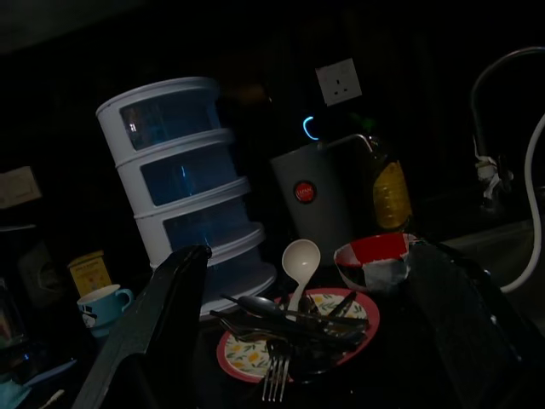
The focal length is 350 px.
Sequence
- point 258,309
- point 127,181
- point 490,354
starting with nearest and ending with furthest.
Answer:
point 490,354, point 258,309, point 127,181

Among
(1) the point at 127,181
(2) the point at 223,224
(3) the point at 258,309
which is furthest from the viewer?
(2) the point at 223,224

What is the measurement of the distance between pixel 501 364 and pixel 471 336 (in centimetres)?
1.1

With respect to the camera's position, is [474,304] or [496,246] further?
[496,246]

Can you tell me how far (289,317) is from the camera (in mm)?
484

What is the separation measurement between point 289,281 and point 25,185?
0.693 meters

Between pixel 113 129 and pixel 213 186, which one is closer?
pixel 113 129

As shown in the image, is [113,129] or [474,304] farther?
[113,129]

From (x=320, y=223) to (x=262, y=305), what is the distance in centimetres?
23.4

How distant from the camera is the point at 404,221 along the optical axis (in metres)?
0.740

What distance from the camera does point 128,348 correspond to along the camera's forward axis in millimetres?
66

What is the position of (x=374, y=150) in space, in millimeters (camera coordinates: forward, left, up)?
(716, -202, 105)

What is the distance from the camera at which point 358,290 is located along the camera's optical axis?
20.03 inches

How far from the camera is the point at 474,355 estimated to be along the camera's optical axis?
2.92 inches

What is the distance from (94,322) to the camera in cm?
67.8

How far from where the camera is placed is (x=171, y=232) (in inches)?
24.85

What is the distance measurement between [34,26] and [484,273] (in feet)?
3.048

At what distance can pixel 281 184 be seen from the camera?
70.0 centimetres

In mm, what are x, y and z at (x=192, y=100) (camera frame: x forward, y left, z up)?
(652, 155, 189)

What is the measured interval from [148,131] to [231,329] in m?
0.360

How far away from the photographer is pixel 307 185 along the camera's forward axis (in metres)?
0.669

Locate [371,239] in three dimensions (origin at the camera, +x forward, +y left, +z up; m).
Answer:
(0.586, -0.161, -0.063)

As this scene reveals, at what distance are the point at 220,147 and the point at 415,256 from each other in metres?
0.670
